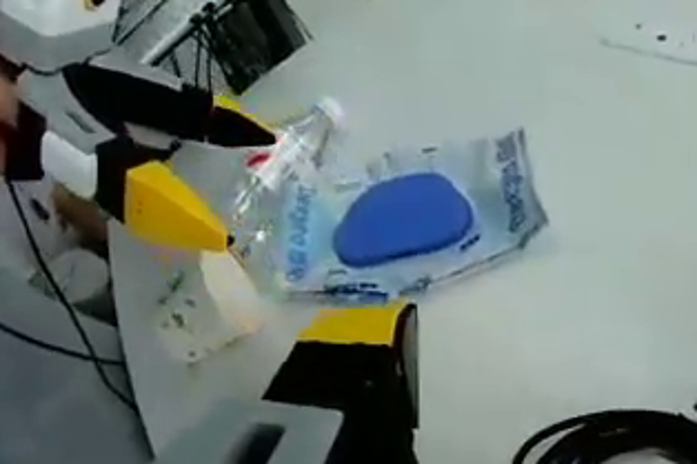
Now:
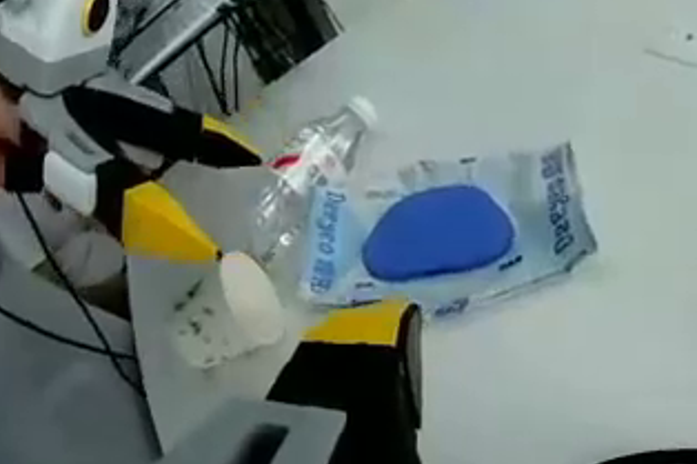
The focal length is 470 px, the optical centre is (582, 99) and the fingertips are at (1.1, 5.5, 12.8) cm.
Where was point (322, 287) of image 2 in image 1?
[296, 276]
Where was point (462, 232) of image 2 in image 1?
[425, 216]
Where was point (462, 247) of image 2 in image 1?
[425, 230]
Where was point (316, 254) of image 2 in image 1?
[289, 245]
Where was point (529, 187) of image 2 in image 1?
[485, 171]
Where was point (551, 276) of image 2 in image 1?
[507, 252]
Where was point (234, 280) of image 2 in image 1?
[214, 274]
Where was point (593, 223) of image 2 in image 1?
[543, 201]
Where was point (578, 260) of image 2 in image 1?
[531, 236]
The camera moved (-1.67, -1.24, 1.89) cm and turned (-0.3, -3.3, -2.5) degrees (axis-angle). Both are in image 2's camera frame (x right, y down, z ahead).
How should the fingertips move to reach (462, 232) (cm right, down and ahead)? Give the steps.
Match in image 1: (425, 216)
Lens distortion: small
Without the rotation = (425, 216) rotated by (0.3, 3.3, 2.5) degrees = (450, 205)
Parallax in y = 205 - 232 = -27 px
Pixels from centre = 205 - 99 = 106 px
Depth = (focal length × move down - pixels from centre × move ahead) / parallax = (470 × (-1.24) - 106 × 1.89) / (-27) = (-582.8 - 200.34) / (-27) = -783.14 / (-27) = 29.0 cm
Right of the camera ≈ -7.8 cm
Down from the camera ≈ 8.6 cm
From the fingertips = (right, down, depth) - fingertips = (-7.8, 8.6, 29.0) - (1.1, 5.5, 12.8) = (-8.9, 3.1, 16.2) cm
Between the fingers? no
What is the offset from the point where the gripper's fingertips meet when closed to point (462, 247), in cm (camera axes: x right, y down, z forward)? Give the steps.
Match in image 1: (425, 230)
Lens distortion: significant, but it mostly cancels in the depth
Without the rotation = (425, 230) rotated by (0.3, 3.3, 2.5) degrees = (449, 219)
Parallax in y = 219 - 247 = -28 px
Pixels from centre = 219 - 99 = 120 px
Depth = (focal length × move down - pixels from centre × move ahead) / parallax = (470 × (-1.24) - 120 × 1.89) / (-28) = (-582.8 - 226.8) / (-28) = -809.6 / (-28) = 28.9 cm
Right of the camera ≈ -7.8 cm
Down from the camera ≈ 9.7 cm
From the fingertips = (right, down, depth) - fingertips = (-7.8, 9.7, 28.9) - (1.1, 5.5, 12.8) = (-8.9, 4.2, 16.1) cm
Between the fingers? no
